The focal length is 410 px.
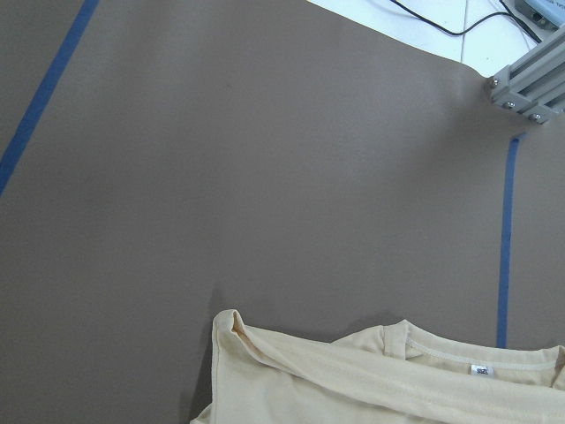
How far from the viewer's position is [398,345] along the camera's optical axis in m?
0.313

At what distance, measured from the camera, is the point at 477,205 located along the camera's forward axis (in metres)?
0.373

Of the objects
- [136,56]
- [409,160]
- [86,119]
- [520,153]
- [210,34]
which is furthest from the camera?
[520,153]

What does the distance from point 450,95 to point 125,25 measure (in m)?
0.300

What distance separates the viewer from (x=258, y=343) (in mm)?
274

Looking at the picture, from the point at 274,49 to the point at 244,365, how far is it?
0.847ft

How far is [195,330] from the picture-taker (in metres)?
0.277

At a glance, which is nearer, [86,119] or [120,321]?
[120,321]

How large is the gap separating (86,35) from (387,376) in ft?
1.122

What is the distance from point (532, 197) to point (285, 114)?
0.254 meters

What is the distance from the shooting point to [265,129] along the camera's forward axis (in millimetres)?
333

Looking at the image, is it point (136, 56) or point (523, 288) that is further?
point (523, 288)

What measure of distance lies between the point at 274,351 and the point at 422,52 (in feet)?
1.041

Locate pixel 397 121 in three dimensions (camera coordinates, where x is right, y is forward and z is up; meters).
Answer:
(0.104, 0.374, 0.085)

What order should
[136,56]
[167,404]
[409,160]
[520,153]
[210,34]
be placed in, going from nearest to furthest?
[167,404] < [136,56] < [210,34] < [409,160] < [520,153]

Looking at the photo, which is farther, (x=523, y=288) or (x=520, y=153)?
(x=520, y=153)

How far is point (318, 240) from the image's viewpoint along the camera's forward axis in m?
0.320

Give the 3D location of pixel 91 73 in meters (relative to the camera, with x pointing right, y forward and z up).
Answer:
(-0.143, 0.305, 0.105)

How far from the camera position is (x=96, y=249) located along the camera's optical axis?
0.896 ft

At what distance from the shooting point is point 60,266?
26.4 cm

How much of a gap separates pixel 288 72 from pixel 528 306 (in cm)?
29.3

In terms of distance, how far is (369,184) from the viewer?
34.7cm

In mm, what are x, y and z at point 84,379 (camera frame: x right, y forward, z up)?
(-121, 250, -101)
